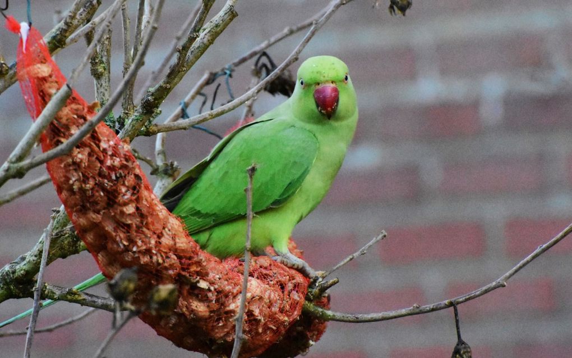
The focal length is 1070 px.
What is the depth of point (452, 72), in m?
1.184
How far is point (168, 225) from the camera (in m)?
0.627
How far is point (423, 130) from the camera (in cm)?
118.4
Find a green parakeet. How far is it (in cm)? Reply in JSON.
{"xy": [280, 164], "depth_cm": 86.7}
